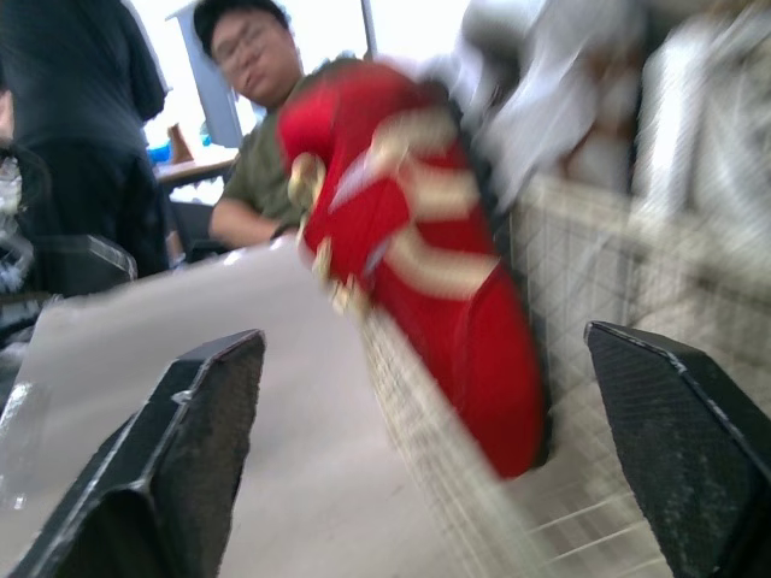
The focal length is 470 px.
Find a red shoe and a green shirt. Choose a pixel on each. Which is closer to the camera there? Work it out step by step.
Red shoe: at (394, 229), depth ~ 15.4 cm
Green shirt: at (258, 181), depth ~ 93.4 cm
Comparison: 15.4 < 93.4
Answer: red shoe
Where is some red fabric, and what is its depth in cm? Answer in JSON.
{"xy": [472, 343], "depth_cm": 15.6}
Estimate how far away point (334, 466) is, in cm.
23.8
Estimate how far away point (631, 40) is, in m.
0.158
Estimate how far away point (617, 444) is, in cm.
8.8
